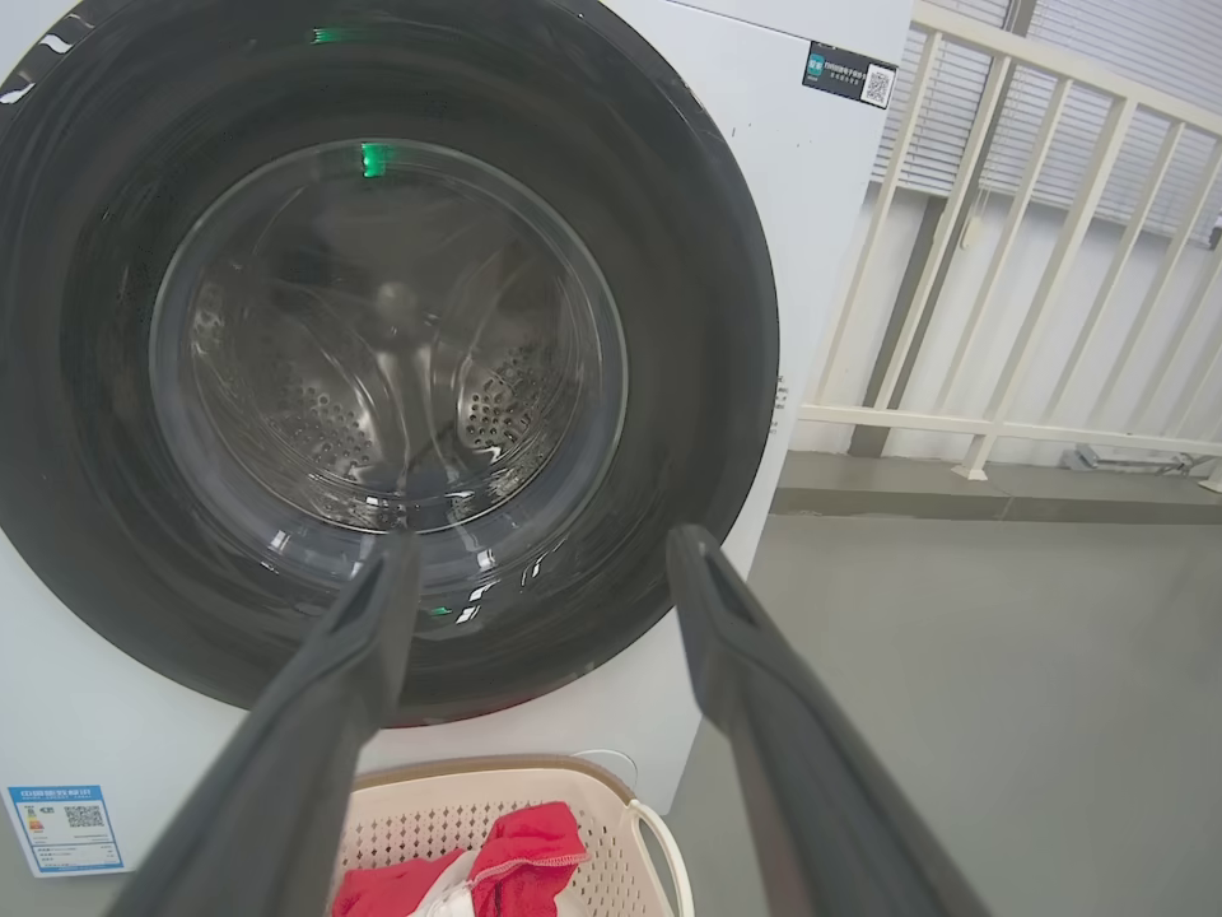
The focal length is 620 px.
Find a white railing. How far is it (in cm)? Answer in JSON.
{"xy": [1139, 341], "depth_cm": 152.6}
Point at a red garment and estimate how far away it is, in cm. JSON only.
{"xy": [528, 857], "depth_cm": 47.2}
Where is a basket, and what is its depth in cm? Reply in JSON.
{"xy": [421, 813], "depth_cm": 51.7}
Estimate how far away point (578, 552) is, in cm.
47.6
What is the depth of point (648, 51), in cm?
31.6
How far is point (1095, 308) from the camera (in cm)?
147.0
